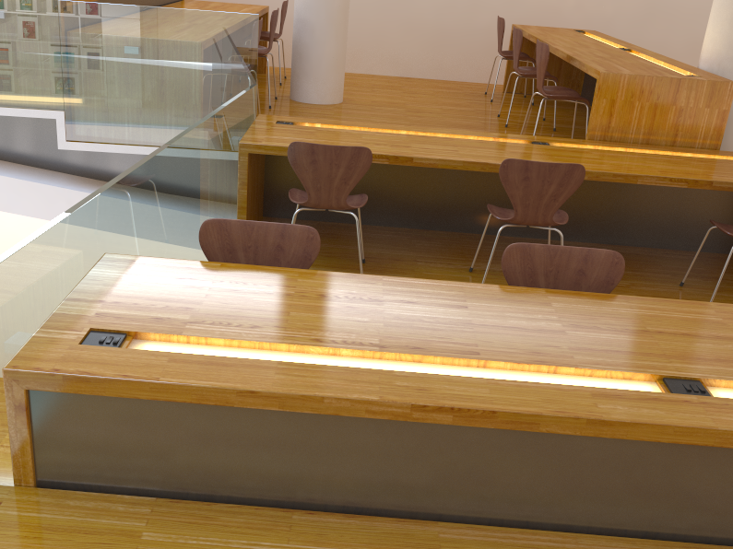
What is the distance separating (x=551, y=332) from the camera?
2.22 meters

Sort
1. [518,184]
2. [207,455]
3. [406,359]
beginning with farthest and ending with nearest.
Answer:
[518,184], [406,359], [207,455]

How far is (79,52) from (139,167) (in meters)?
2.07

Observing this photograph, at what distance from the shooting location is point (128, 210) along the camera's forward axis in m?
2.76

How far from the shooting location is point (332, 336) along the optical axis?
6.82 feet

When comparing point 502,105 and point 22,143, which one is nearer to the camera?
point 22,143

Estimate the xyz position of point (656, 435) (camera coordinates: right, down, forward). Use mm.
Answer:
(642, 358, 1829)

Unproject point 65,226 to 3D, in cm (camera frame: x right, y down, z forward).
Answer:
(-84, -14, 226)

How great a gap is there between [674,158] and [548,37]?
7.97 ft

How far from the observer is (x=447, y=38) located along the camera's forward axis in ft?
26.6

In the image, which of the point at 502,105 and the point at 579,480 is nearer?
the point at 579,480

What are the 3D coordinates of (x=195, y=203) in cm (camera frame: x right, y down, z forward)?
(-76, -32, 360)

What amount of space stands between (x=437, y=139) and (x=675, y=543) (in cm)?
289

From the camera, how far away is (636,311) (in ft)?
7.91

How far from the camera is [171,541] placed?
1767mm

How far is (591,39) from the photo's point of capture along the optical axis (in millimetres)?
6679

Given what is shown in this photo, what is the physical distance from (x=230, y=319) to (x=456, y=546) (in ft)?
2.64

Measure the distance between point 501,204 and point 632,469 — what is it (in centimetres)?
312

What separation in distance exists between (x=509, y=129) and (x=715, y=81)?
170 centimetres

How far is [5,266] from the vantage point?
6.38 feet

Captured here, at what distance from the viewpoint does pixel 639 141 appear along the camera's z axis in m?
4.78

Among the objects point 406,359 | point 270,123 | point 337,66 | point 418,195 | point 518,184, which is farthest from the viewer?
point 337,66

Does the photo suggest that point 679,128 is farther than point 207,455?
Yes
